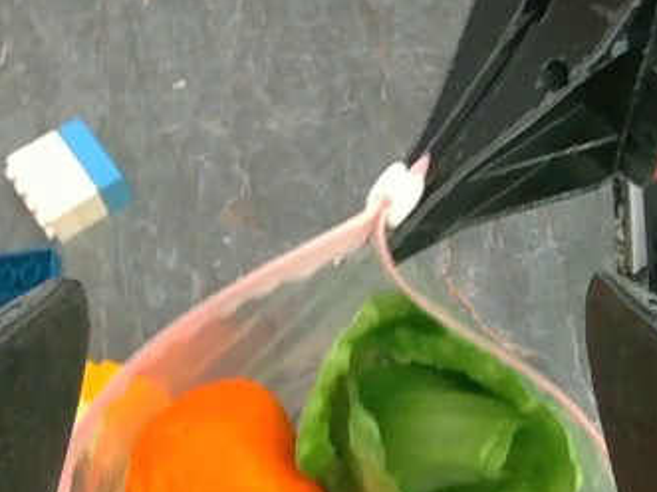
Distance of the surface at (552, 120) from the lens? (Unit: cm) Round it. Format: JSON
Answer: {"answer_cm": 25}
Give me the depth of the surface at (584, 459). (Unit: cm) Round it. Format: JSON
Answer: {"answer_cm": 21}
Estimate depth: the surface at (187, 489). (Unit: cm) Round it. Format: JSON
Answer: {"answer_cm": 26}
How far does the camera sit from the surface at (261, 215)? (Unit: cm) Round it. Format: JSON
Answer: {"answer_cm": 60}
Estimate how far the surface at (584, 459) lies from the surface at (187, 489) in the physical scene. (Unit: cm) Round it. Format: JSON
Answer: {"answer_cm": 12}
What distance is the surface at (630, 342) from the camera at? (Unit: cm) Round it. Format: JSON
Answer: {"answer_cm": 13}
Need depth of the surface at (395, 385) from the camera. (Unit: cm) Round it. Format: JSON
Answer: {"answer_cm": 24}
distance the surface at (50, 314) and the surface at (395, 385)
(Unit: cm) Round it. Format: JSON
Answer: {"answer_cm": 13}
